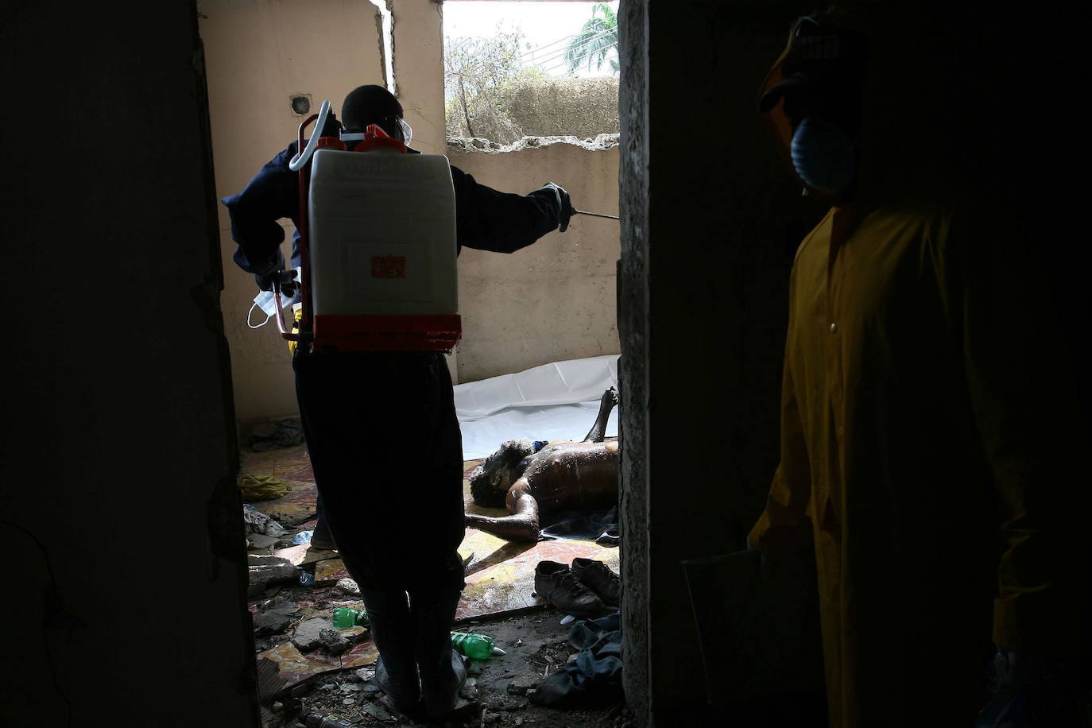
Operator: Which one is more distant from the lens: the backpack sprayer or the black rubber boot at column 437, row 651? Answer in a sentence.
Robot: Between the backpack sprayer and the black rubber boot at column 437, row 651, the one lying at greater depth is the black rubber boot.
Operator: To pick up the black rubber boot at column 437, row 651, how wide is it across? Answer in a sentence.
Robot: The width across the black rubber boot at column 437, row 651 works out to 13 cm.
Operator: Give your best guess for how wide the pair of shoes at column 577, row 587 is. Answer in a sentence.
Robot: From the image, the width of the pair of shoes at column 577, row 587 is estimated at 21 cm.
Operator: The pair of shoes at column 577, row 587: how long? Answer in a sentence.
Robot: The real-world length of the pair of shoes at column 577, row 587 comes to approximately 31 cm.
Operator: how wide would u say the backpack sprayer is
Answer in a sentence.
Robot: The real width of the backpack sprayer is roughly 43 cm.
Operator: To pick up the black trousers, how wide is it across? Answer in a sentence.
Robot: In reality, the black trousers is 42 cm wide.
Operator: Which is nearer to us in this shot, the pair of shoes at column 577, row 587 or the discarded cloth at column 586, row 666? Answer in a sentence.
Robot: Of the pair of shoes at column 577, row 587 and the discarded cloth at column 586, row 666, the camera is closer to the discarded cloth.
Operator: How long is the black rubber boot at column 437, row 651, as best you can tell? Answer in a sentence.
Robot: A ruler laid along the black rubber boot at column 437, row 651 would read about 37 cm.
